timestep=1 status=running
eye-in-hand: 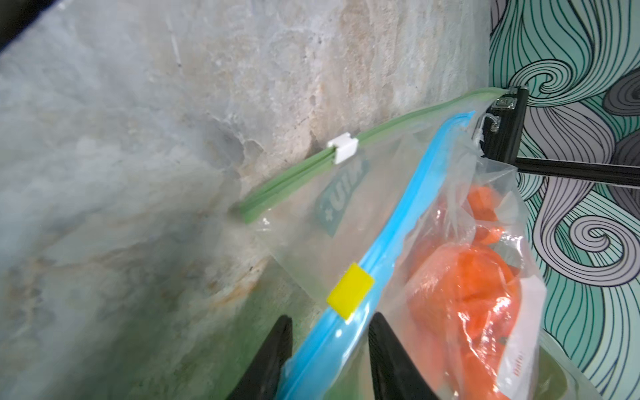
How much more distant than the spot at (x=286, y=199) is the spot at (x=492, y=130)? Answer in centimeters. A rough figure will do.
Roughly 35 centimetres.
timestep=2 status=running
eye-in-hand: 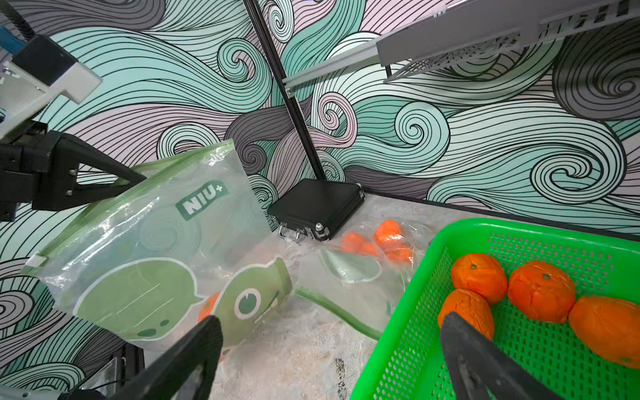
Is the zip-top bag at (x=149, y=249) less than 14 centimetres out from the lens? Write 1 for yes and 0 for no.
0
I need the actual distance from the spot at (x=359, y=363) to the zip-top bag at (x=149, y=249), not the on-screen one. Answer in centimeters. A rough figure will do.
Roughly 34 centimetres.
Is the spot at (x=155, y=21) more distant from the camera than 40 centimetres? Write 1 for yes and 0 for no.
1
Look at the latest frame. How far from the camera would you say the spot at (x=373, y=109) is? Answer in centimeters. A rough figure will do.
Roughly 63 centimetres.
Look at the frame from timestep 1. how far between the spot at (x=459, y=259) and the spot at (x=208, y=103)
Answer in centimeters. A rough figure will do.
Roughly 17 centimetres.
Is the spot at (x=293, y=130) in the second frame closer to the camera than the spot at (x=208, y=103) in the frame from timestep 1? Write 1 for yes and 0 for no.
0
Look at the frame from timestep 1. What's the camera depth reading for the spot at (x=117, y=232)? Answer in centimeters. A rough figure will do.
Roughly 7 centimetres.
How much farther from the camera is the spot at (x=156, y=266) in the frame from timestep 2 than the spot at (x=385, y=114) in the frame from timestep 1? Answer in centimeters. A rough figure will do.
8 centimetres.
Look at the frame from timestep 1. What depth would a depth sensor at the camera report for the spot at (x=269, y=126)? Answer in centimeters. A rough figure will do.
Roughly 11 centimetres.
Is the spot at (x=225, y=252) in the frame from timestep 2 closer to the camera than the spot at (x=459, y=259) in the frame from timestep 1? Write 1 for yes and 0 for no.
0
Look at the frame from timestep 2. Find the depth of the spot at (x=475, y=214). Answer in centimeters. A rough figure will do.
Roughly 53 centimetres.
